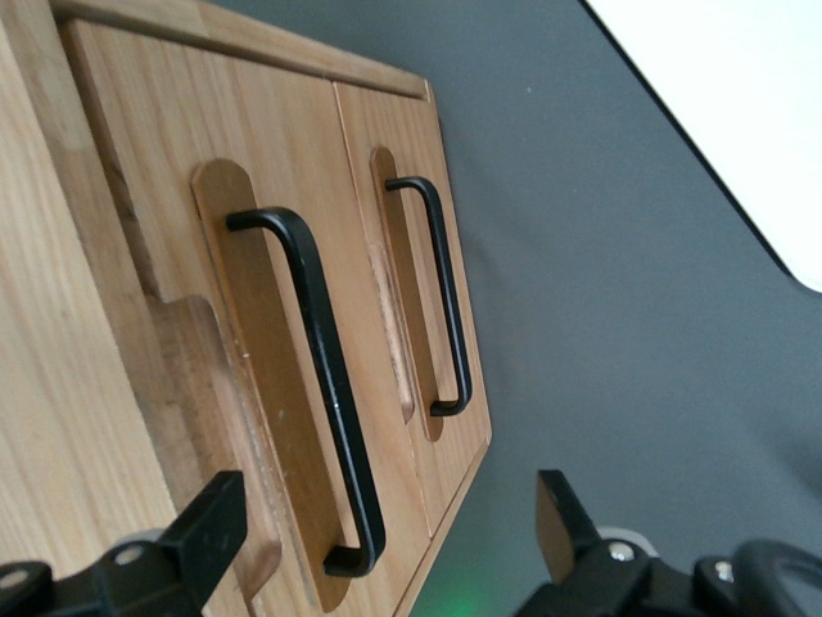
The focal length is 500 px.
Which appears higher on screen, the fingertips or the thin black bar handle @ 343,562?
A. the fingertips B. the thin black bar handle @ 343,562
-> A. the fingertips
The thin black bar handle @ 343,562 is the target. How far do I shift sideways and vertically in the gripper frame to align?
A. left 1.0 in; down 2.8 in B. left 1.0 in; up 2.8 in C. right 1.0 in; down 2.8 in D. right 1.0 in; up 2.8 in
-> A. left 1.0 in; down 2.8 in
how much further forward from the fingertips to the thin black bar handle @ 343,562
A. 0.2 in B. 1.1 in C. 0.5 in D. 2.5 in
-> D. 2.5 in
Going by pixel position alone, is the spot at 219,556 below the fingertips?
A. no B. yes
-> B. yes
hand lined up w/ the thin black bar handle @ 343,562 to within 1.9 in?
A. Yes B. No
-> B. No
